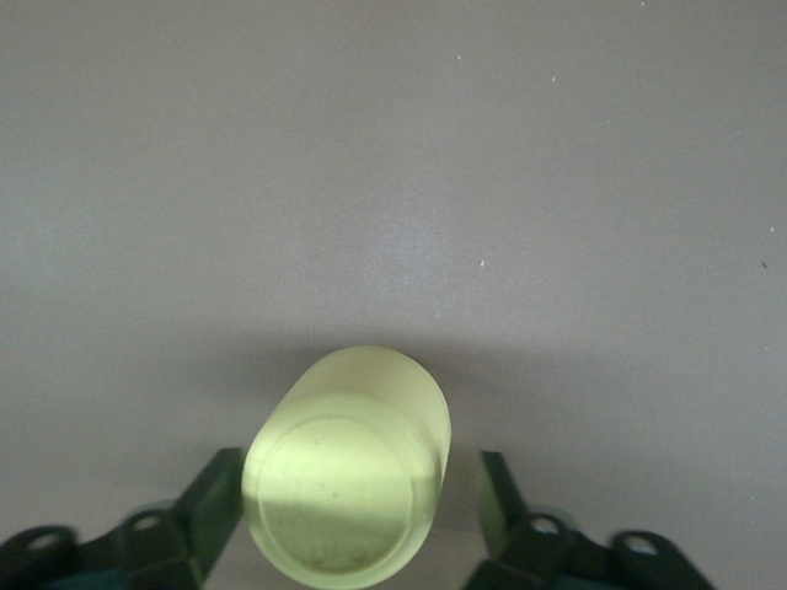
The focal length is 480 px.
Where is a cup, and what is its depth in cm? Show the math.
Position in the image: (348, 457)
Endpoints: (256, 436), (438, 497)
Span in the image = √((438 - 256)² + (497 - 436)²) = 192 px
Physical span ≈ 5.5 cm
Distance from the camera = focal length · physical span / span in the image = 480 · 5.5 / 192 = 13.8 cm
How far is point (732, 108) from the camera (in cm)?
21.6
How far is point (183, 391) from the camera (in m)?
0.216
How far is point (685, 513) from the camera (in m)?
0.206
